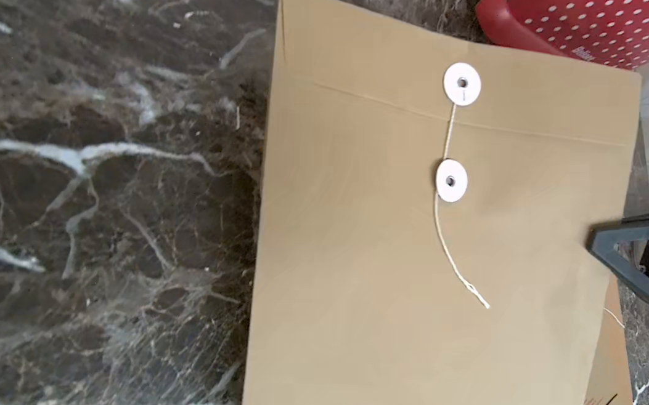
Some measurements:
Tell me the distance between point (527,133) and point (365,344).
a) 15.2 cm b) 10.5 cm
-> a
Can you tell how far point (285,228) is from the camera?
a) 20.9 cm b) 12.1 cm
-> a
Report the depth value at point (527,133).
a) 13.7 cm b) 23.9 cm
-> b
